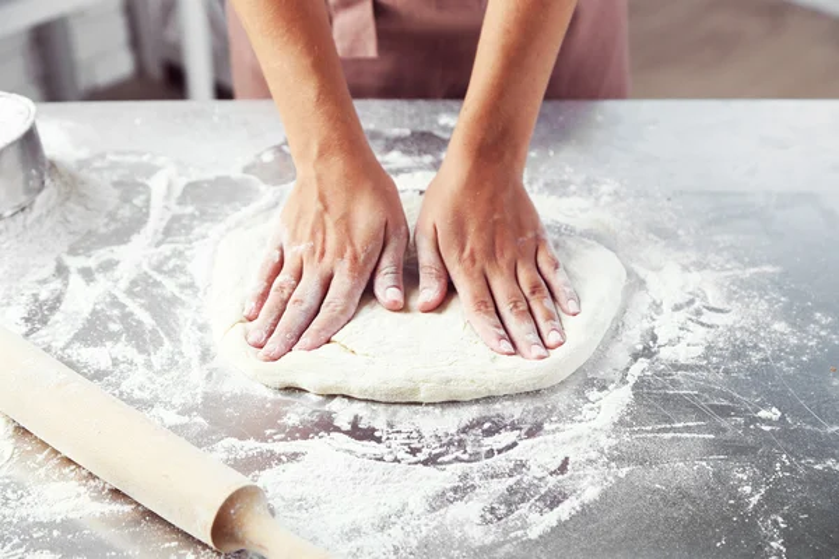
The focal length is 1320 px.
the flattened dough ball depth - 110 cm
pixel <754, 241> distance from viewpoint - 122 cm
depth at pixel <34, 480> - 100 cm
